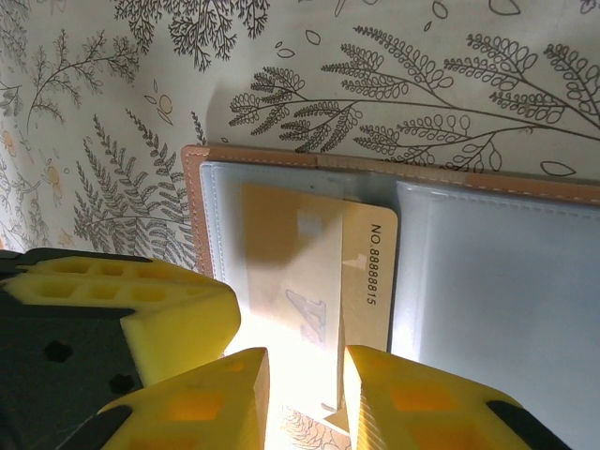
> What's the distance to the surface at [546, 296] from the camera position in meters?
0.086
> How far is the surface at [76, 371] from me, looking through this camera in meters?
0.090
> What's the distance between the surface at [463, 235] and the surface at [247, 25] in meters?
0.090
